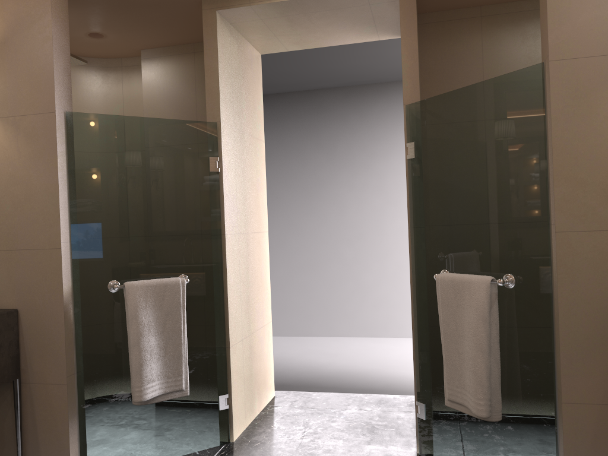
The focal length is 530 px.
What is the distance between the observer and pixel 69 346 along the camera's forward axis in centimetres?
250

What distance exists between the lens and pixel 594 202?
1.94 m

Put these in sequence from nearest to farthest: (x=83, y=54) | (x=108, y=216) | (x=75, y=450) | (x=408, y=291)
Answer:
(x=75, y=450) → (x=83, y=54) → (x=408, y=291) → (x=108, y=216)

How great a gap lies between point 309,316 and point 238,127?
295 centimetres

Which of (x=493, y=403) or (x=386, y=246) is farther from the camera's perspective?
(x=386, y=246)

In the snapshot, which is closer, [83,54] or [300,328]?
[83,54]

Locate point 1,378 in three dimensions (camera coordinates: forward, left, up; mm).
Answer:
(2408, 1383, -688)

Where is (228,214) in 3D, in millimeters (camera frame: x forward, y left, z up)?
(3008, 429, 80)

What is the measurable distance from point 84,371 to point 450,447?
146 inches

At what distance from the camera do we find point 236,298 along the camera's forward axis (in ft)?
10.1

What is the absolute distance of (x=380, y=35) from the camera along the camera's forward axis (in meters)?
3.44

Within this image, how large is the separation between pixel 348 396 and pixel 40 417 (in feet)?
6.39

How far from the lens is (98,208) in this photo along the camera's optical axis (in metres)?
5.84

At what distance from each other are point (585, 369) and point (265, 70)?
12.5 ft

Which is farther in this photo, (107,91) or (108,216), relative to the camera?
(108,216)

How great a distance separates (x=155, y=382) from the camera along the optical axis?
263 centimetres

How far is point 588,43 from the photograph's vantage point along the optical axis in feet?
6.35

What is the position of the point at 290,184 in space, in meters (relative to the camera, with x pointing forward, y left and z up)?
(5.70, 0.15, 0.47)

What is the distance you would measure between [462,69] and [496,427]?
10.9ft

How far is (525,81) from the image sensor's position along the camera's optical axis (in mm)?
5310

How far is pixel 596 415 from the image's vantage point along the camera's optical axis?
6.39 ft

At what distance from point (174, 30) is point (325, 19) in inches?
39.9

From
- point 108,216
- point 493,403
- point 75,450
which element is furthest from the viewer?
point 108,216
